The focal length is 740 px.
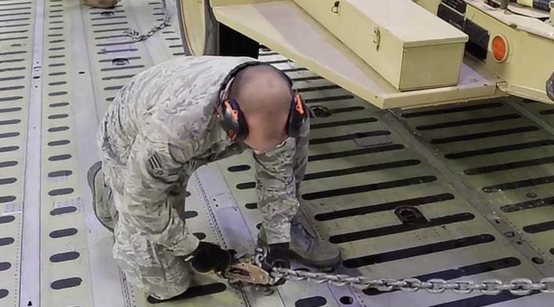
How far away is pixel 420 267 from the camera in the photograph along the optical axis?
7.78ft

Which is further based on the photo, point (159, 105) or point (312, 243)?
point (312, 243)

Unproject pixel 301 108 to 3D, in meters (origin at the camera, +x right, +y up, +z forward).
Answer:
(0.06, 0.11, 1.76)

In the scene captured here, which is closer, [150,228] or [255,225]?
[150,228]

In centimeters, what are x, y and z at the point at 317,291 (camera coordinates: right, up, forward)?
(13, -43, 228)

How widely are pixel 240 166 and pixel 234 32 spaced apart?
665mm

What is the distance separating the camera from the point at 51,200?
8.92 ft

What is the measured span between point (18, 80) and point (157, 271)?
1956 millimetres

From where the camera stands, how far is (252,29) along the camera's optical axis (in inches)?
104

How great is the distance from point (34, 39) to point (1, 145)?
4.39 ft

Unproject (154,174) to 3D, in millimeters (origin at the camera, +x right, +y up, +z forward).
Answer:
(-321, -54, 1934)

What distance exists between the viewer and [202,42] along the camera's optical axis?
3.41 m

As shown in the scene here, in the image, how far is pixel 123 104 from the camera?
2.14 meters

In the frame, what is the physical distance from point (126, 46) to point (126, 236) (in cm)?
217

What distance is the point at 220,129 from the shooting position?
6.27ft

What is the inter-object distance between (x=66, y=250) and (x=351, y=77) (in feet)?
3.61

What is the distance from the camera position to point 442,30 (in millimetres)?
2064

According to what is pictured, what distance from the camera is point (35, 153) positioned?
303 centimetres

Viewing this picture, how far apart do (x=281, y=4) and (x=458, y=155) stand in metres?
0.96

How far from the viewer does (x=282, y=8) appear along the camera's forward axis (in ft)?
9.16

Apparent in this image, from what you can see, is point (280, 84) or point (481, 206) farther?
point (481, 206)

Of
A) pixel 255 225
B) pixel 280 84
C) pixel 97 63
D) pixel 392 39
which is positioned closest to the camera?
pixel 280 84

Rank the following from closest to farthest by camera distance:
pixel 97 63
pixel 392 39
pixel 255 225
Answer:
pixel 392 39 → pixel 255 225 → pixel 97 63
